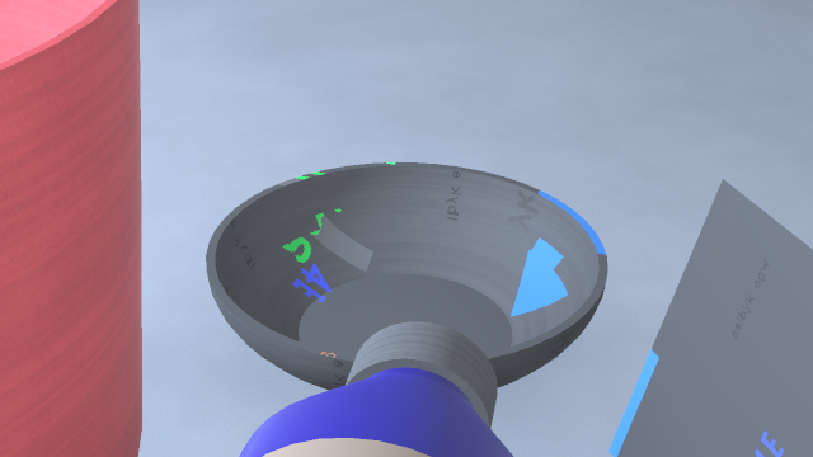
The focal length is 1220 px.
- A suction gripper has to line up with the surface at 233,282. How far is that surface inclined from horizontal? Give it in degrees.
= 56
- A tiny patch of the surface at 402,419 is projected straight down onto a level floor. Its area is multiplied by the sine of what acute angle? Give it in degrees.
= 82
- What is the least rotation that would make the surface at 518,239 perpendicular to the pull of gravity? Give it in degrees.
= 50
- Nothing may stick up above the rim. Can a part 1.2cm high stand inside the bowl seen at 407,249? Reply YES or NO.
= YES
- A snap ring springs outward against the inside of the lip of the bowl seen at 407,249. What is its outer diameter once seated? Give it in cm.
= 9.4
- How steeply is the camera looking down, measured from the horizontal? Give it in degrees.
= 29
